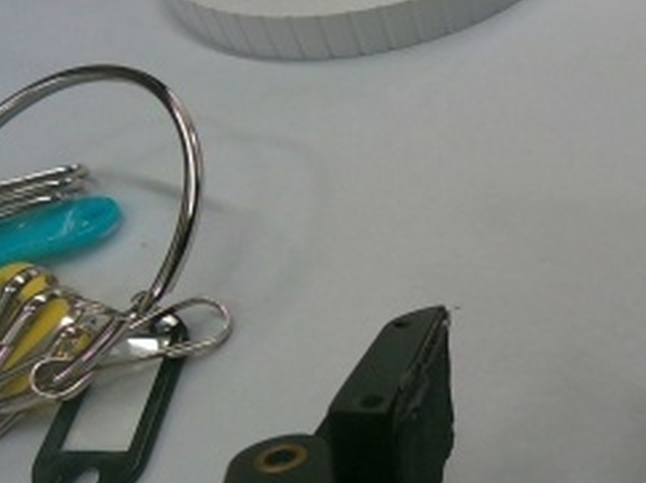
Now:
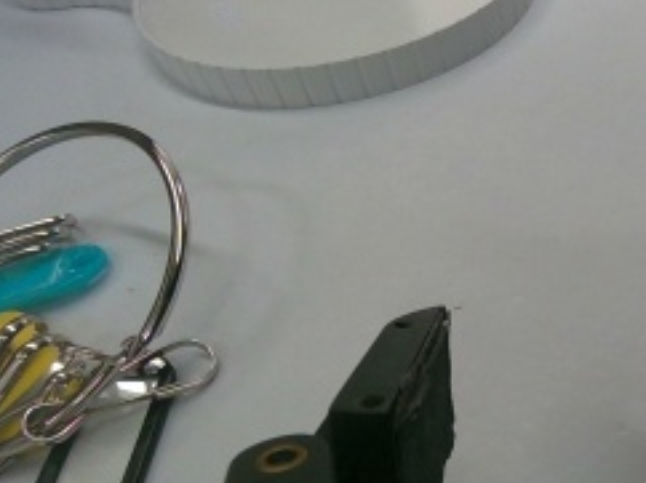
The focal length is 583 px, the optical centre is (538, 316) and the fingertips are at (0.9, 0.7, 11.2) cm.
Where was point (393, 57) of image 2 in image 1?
[418, 6]
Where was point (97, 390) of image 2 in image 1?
[106, 347]
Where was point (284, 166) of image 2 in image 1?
[302, 120]
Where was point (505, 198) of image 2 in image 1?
[531, 162]
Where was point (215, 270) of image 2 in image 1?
[229, 226]
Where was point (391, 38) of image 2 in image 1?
out of view
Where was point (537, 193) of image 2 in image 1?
[563, 158]
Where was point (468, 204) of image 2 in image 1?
[492, 166]
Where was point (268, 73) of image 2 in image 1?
[286, 21]
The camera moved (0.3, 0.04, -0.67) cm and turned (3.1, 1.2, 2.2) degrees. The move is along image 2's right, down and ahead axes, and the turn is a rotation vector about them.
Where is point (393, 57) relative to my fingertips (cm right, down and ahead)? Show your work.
Match in image 1: (418, 6)
Lens distortion: small
With the camera's turn undone = (418, 6) rotated by (-3.1, -1.2, -2.2) degrees = (398, 49)
Disparity in y = 49 − 57 = -8 px, too small to triangulate
Estimated depth ≈ 20.4 cm
Right of the camera = (x − centre x) × depth / focal length = (393 − 538) × 20.4 / 583 = -5.1 cm
Down from the camera = (y − centre y) × depth / focal length = (57 − 316) × 20.4 / 583 = -9.1 cm
Offset = (right, down, depth) − fingertips = (-5.1, -9.1, 20.4) − (0.9, 0.7, 11.2) = (-6.0, -9.8, 9.2) cm
Would the fingertips close on that exact spot? no
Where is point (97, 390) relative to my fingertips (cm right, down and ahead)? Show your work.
Match in image 1: (106, 347)
Lens distortion: small
With the camera's turn undone = (106, 347) rotated by (-3.1, -1.2, -2.2) degrees = (87, 397)
Disparity in x = 87 − 97 = -10 px
Pixels from centre = 87 − 538 = -451 px
Depth = (focal length × move right − pixels from centre × move ahead) / disparity = (583 × 0.3 − (-451) × (-0.67)) / (-10) = (174.9 − 302.17) / (-10) = -127.27 / (-10) = 12.7 cm
Right of the camera = (x − centre x) × depth / focal length = (97 − 538) × 12.7 / 583 = -9.6 cm
Down from the camera = (y − centre y) × depth / focal length = (390 − 316) × 12.7 / 583 = 1.6 cm
Offset = (right, down, depth) − fingertips = (-9.6, 1.6, 12.7) − (0.9, 0.7, 11.2) = (-10.5, 0.9, 1.5) cm
Would the fingertips close on that exact spot? no
